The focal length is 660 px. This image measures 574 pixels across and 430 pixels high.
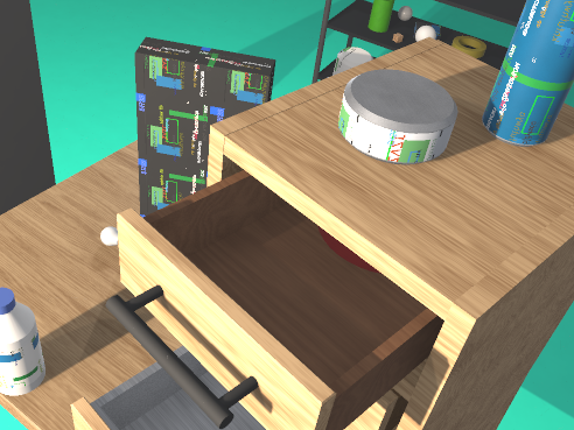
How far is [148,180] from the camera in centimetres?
101.4

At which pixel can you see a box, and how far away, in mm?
[187,112], 926 mm

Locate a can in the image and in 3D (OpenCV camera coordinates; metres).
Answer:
(550, 46), at (0.183, -0.118, 0.467)

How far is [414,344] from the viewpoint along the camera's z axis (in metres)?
0.42

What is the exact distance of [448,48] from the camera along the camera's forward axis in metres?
0.64

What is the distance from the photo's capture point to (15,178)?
145.7 cm

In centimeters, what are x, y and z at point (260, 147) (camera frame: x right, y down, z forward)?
(-1.9, -4.9, 48.0)

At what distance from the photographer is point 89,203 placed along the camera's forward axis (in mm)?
1085

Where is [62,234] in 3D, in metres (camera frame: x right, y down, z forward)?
(-0.352, 0.031, 1.022)

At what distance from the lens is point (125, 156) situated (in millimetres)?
1192

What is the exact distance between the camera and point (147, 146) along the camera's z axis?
38.32 inches

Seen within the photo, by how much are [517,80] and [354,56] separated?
2.051ft

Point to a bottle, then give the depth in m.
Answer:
(11, 344), 0.738 m

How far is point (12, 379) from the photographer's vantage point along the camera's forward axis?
778mm
